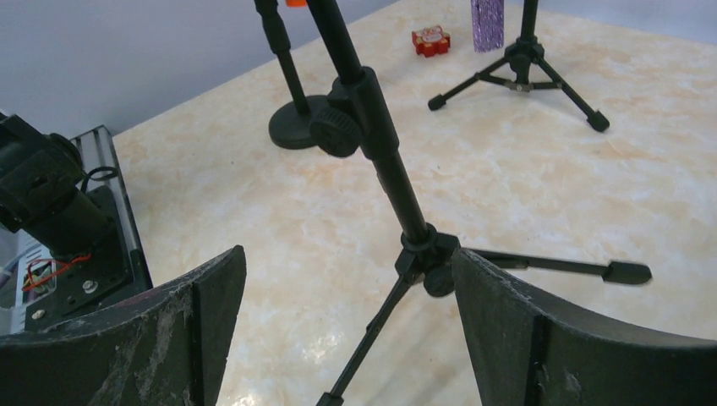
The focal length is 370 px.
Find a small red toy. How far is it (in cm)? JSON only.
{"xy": [431, 40], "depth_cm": 57.6}
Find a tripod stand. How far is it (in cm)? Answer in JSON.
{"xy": [523, 52], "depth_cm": 41.1}
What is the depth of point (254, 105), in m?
0.58
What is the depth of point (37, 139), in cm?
33.2
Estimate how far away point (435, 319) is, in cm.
28.7
